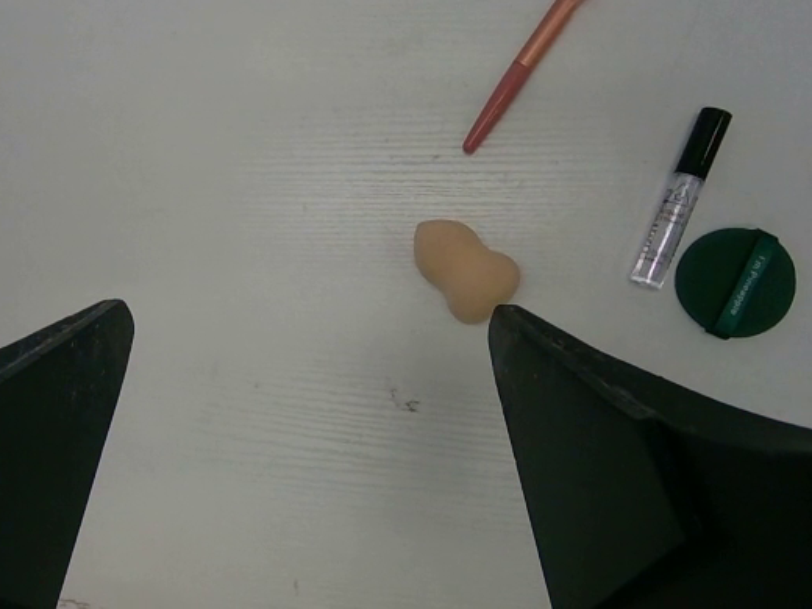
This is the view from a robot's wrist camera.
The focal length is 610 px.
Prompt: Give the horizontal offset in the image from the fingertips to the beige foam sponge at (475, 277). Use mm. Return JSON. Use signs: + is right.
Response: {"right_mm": 71}

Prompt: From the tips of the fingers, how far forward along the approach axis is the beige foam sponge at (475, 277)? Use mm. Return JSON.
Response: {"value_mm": 86}

